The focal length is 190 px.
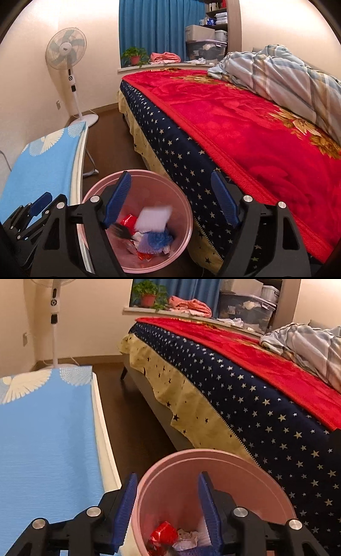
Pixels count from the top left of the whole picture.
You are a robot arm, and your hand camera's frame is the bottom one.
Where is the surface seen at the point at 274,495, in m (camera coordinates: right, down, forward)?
(0.180, 0.132, 0.272)

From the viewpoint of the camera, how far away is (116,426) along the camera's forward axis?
0.917m

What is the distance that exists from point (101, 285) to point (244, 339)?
3.730ft

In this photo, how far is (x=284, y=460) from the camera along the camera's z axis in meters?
0.263

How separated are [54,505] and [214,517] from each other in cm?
19.8

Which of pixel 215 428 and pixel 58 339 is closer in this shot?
pixel 215 428

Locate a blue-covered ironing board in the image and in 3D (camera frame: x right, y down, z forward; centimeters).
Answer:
(9, 449), at (-26.7, 4.9, 22.6)

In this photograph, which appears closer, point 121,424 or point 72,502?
point 72,502

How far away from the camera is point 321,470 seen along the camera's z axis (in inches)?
7.96

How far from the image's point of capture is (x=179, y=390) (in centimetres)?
53.5

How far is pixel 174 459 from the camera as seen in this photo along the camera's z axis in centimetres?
29.4

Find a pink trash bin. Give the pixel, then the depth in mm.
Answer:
[169,471], 290 mm

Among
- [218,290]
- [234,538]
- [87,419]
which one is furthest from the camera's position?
[218,290]

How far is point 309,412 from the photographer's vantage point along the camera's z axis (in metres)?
0.238

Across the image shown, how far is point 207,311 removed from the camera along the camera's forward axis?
1665 millimetres

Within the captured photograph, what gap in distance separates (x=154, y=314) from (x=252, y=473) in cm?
156.3

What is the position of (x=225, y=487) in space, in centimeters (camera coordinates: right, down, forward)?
(10.6, 13.2, 33.2)

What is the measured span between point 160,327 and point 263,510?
0.711m

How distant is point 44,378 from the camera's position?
0.439 meters
